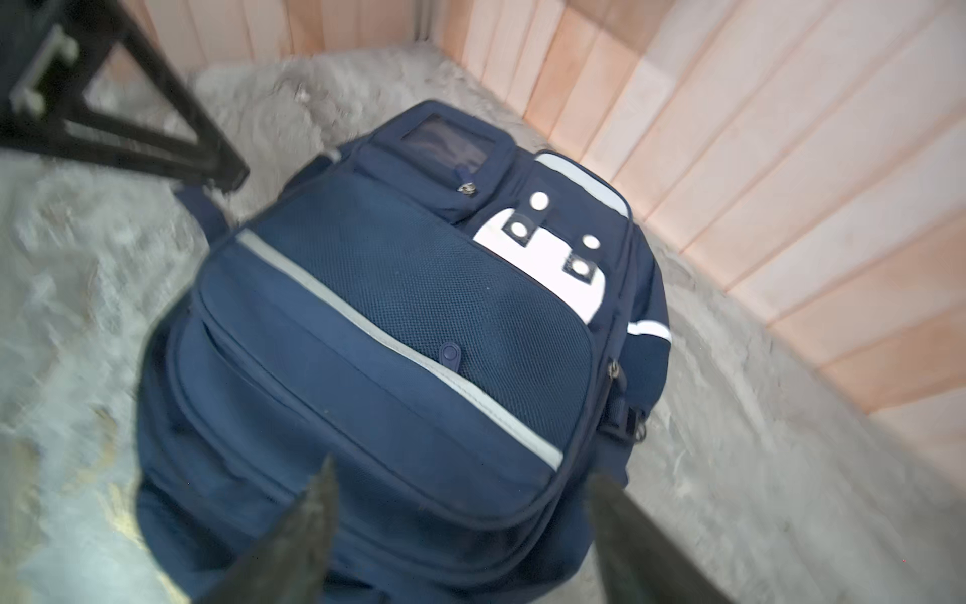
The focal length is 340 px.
What distance along the pointing axis separates the jaws from the bag @ [424, 325]? Measure in inches. Round it. Answer in JSON. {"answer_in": 5}
Does the ray from the fingers go within 0.6 in of the bag @ [424, 325]? Answer in JSON. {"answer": false}
